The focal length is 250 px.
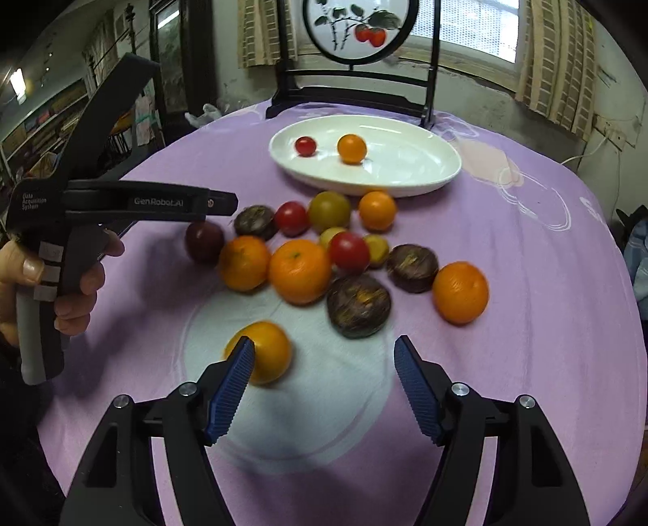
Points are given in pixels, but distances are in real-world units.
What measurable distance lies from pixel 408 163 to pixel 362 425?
12.45 inches

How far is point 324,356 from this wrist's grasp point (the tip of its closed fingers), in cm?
3.2

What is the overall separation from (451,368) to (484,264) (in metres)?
0.112

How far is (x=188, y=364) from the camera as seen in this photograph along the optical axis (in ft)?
0.494

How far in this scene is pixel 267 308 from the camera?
0.592ft

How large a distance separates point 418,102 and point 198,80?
4.182ft

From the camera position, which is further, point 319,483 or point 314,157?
point 314,157

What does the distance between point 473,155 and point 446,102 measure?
2.393 feet

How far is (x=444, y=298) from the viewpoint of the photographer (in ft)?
0.513

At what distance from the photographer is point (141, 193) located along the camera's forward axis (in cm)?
9.6

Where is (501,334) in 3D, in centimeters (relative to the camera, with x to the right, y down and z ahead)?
(13.8, 4.6, 15.6)

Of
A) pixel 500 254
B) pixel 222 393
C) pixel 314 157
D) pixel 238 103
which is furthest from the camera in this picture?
pixel 238 103

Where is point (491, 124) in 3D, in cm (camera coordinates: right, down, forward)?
(69.4, -63.4, 72.4)

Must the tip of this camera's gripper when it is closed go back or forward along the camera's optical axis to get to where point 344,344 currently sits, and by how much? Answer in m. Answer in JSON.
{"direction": "forward", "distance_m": 0.033}

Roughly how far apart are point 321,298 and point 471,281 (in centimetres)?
10.9

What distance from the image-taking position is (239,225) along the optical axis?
0.218 m

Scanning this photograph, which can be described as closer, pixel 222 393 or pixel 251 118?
pixel 222 393

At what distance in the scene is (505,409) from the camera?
0.209 feet

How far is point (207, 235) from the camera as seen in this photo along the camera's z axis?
0.626ft

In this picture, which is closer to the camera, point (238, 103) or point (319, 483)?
point (319, 483)

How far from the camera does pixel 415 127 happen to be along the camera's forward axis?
1.107 feet

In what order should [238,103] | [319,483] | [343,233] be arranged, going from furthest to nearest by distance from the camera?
[238,103] > [343,233] > [319,483]

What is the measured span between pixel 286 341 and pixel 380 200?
0.143 m

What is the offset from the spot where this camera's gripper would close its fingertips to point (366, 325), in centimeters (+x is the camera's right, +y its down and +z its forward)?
(2.4, -0.6, 2.3)

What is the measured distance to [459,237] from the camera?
0.731ft

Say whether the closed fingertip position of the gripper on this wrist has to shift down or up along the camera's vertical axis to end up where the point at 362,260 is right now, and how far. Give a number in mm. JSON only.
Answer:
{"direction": "up", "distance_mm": 47}

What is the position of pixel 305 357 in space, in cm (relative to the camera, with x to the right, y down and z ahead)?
(-1.3, 5.3, 15.7)
